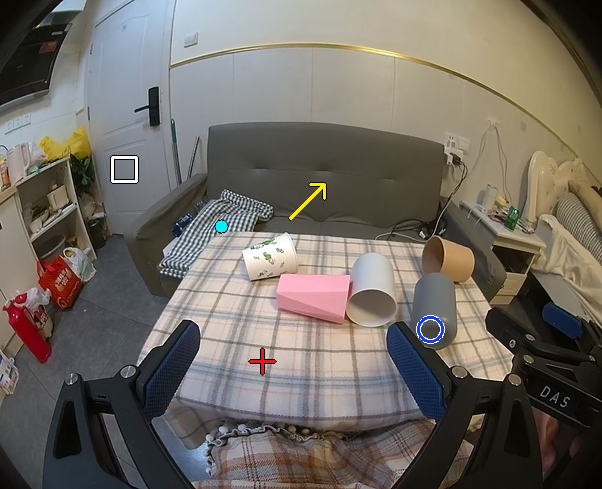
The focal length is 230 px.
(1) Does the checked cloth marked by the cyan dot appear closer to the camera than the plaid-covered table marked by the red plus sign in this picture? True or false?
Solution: False
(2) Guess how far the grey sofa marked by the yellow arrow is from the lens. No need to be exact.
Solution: It's about 103 centimeters away.
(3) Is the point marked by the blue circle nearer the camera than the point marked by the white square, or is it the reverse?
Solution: The point marked by the blue circle is in front.
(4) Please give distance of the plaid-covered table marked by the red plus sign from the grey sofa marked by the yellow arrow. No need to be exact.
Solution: I get 90 centimeters.
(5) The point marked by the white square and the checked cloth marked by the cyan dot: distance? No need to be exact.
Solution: 110 centimeters
